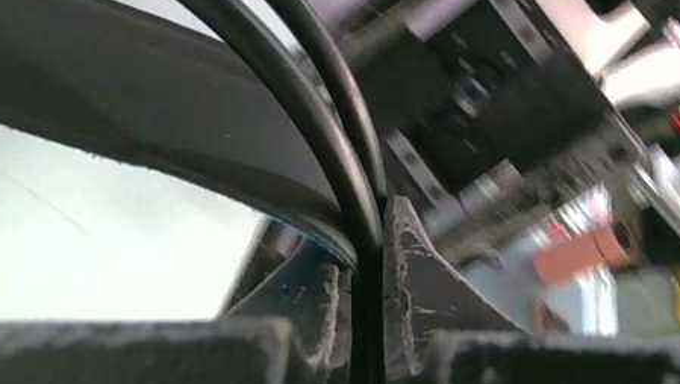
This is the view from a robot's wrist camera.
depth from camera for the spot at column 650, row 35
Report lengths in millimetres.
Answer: About 288 mm.
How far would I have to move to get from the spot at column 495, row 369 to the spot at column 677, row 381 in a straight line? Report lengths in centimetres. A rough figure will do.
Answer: About 1 cm.
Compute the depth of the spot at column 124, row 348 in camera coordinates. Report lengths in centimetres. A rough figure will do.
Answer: About 4 cm.
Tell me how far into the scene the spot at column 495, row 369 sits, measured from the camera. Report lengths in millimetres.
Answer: About 34 mm.
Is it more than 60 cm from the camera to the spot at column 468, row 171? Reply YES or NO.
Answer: NO.
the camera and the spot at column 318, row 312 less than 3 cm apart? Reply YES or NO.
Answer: NO.
